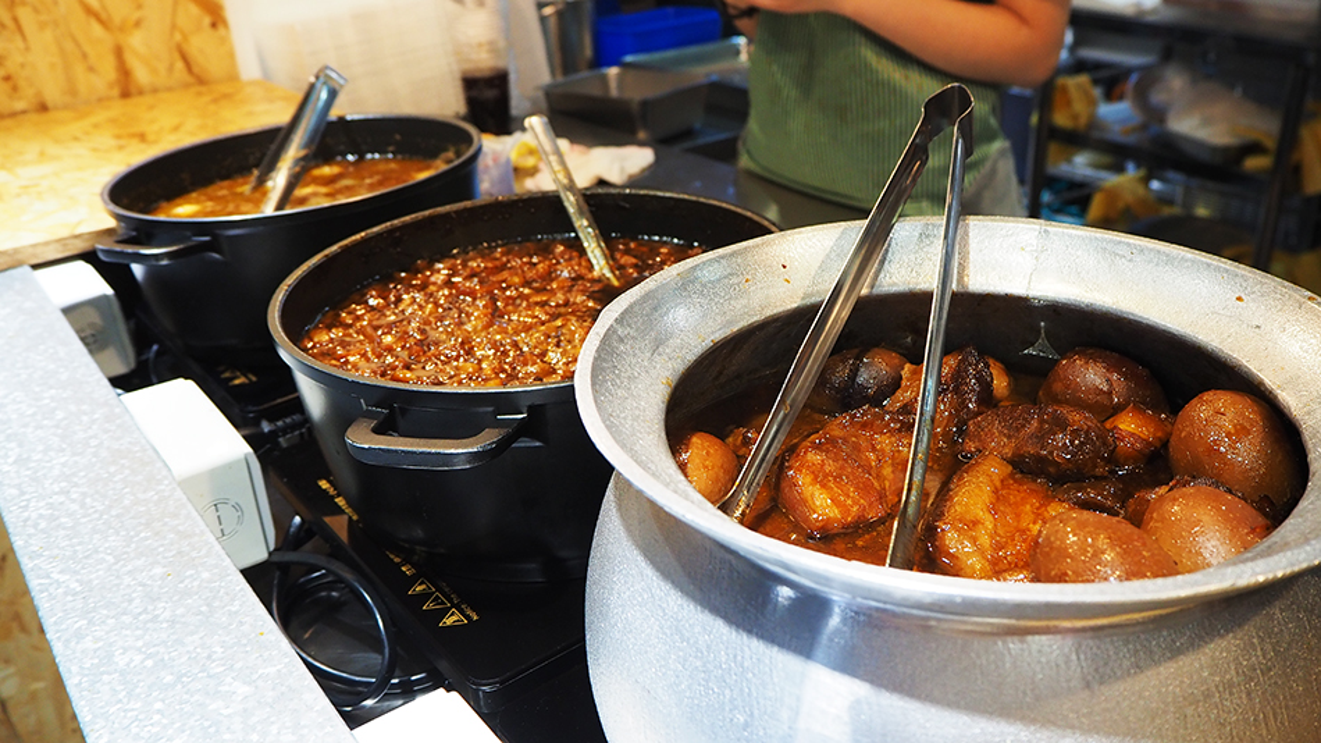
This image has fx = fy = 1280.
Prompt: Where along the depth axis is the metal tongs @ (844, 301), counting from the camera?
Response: The metal tongs @ (844, 301) sits about 65.8 centimetres away.

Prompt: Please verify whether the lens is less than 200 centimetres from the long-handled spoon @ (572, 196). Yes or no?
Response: yes

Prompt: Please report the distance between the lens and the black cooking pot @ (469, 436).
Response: 68.9 centimetres.

